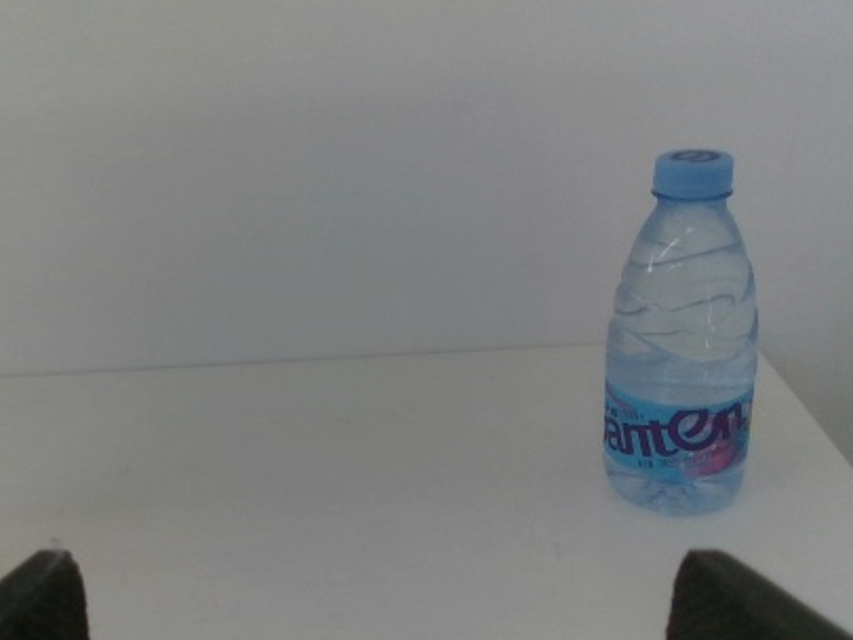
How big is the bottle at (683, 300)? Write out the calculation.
Actual size: about 16.6 cm
Edges: (675, 514), (689, 150)
Size in the image = sqrt((689 - 675)^2 + (514 - 150)^2) = 364 px
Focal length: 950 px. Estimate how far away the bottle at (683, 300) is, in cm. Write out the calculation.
Depth = focal length * actual size / size in the image = 950 * 16.6 / 364 = 43.3 cm
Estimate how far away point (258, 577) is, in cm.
43.2
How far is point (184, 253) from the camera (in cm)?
61.6
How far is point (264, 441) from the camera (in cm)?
55.1
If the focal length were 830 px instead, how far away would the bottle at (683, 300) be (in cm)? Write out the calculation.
Depth = focal length * actual size / size in the image = 830 * 16.6 / 364 = 37.9 cm
